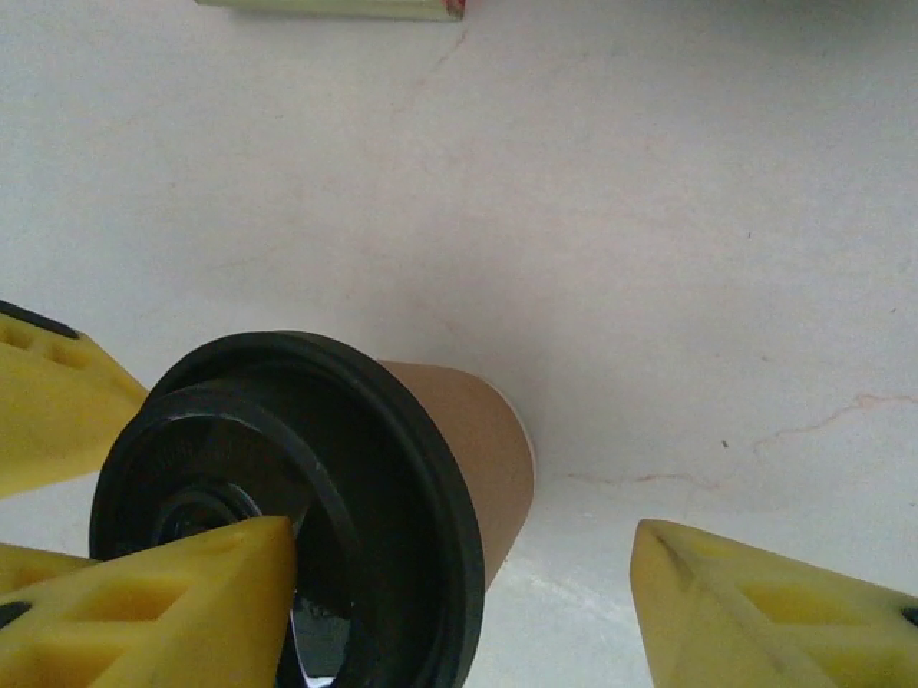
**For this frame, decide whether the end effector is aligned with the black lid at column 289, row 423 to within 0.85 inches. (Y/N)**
N.

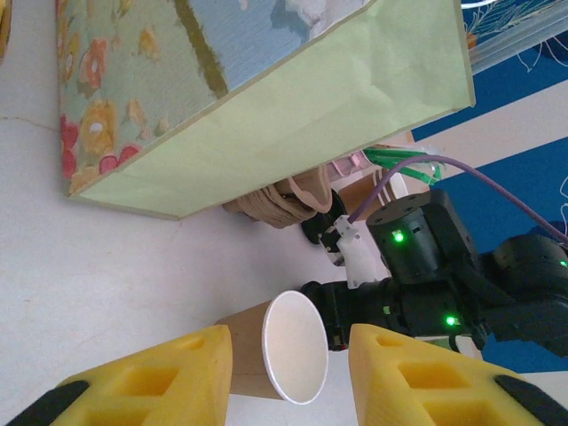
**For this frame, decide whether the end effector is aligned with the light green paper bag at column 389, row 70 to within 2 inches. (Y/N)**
N.

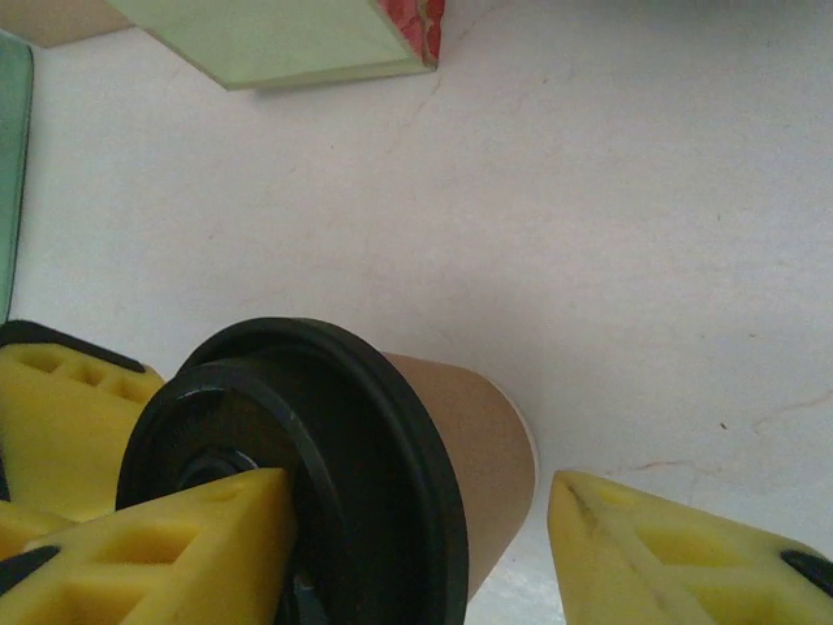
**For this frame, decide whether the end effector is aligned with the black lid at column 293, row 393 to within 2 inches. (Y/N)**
Y.

